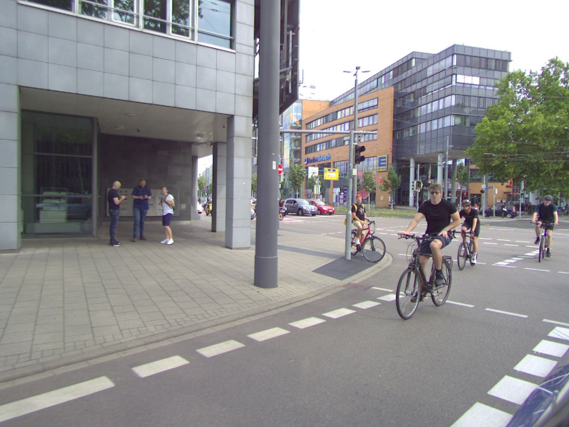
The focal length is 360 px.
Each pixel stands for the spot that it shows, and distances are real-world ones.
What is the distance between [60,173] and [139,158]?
143 inches

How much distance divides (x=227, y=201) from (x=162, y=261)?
3650 millimetres

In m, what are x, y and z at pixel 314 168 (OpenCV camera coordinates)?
(5.44, -8.04, 67.54)

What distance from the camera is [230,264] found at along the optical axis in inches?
320

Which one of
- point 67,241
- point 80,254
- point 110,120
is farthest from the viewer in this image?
point 110,120

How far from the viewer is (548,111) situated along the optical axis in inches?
1951

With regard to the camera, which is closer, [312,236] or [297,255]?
[297,255]

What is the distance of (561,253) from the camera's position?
40.0ft

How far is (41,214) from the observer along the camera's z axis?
11431mm

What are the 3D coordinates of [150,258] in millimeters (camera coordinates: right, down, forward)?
(-3102, 1005, 8157)

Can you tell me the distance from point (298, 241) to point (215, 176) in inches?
195

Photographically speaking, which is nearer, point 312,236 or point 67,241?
point 67,241

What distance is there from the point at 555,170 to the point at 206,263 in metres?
59.5

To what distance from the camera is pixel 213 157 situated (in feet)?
52.9

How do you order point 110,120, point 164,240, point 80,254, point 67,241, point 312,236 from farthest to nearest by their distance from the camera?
point 312,236
point 110,120
point 164,240
point 67,241
point 80,254

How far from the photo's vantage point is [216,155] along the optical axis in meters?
15.8

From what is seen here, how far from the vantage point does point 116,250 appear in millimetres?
8724

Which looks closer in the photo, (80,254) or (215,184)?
(80,254)

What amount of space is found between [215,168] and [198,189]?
390 inches

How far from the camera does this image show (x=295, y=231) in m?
17.7

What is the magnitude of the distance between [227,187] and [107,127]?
5520mm

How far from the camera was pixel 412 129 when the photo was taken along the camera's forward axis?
71177 millimetres

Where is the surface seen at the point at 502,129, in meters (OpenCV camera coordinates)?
(28.42, -10.66, 49.65)
